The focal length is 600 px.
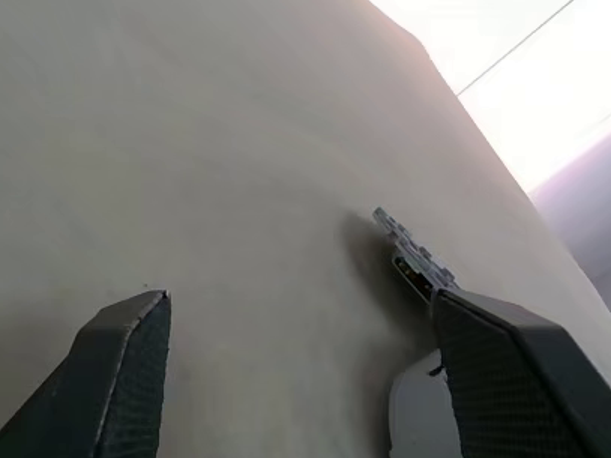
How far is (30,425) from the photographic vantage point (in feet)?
0.208

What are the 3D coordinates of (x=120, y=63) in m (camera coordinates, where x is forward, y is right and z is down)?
(0.197, -0.062, -0.056)

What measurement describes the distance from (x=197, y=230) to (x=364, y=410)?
73mm

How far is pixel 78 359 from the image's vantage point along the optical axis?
74mm

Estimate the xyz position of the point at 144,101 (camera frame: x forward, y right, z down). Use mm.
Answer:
(195, -53, -43)

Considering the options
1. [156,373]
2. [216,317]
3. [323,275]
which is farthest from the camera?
[323,275]

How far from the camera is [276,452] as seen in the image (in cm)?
14.1

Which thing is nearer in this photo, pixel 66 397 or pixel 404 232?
pixel 66 397

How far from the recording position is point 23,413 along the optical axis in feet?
0.215

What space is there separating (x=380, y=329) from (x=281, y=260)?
0.048 m

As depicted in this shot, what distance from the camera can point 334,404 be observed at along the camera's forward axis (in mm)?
170

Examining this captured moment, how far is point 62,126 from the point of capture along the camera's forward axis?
15.3 cm

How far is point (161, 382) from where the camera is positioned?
10.0 centimetres

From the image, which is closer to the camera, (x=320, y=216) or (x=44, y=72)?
(x=44, y=72)

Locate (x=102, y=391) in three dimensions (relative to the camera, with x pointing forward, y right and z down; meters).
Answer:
(0.066, -0.024, 0.019)

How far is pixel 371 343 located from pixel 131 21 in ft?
0.487

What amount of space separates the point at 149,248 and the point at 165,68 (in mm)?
97

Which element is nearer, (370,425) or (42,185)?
(42,185)

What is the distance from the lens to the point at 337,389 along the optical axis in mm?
176

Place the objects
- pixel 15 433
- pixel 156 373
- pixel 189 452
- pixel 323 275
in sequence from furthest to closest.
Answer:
pixel 323 275 → pixel 189 452 → pixel 156 373 → pixel 15 433

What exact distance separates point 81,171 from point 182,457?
0.250ft

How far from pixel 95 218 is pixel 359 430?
9.5cm

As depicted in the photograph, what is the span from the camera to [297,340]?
17.6 cm
